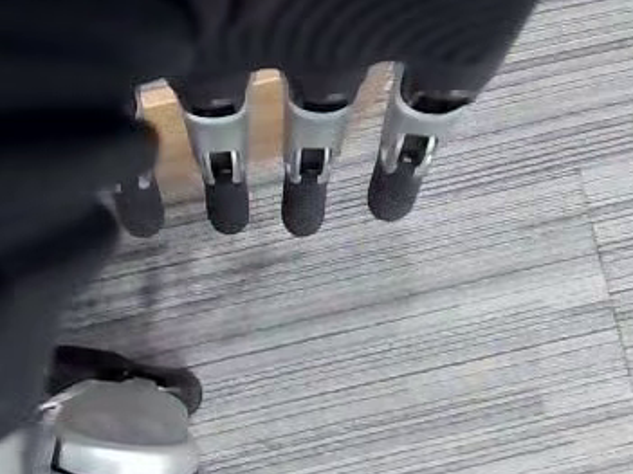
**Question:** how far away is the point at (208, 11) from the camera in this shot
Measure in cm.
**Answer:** ~6.7 centimetres

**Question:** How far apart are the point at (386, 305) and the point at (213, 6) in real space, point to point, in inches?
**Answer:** ~21.2 inches

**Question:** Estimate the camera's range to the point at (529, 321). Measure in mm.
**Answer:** ~611 millimetres

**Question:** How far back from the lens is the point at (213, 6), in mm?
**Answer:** ~67 millimetres

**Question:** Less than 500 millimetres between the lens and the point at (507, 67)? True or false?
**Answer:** false

